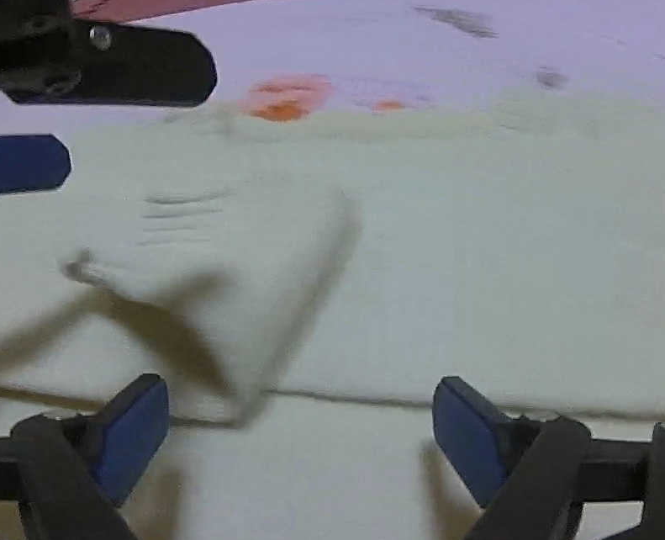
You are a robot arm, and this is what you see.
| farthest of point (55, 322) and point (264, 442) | point (55, 322) |
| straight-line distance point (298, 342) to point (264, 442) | 4.0 cm |
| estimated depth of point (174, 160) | 31.8 cm |
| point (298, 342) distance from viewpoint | 22.2 cm |
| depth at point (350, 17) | 41.7 cm |
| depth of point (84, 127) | 36.9 cm |
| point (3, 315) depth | 25.2 cm |
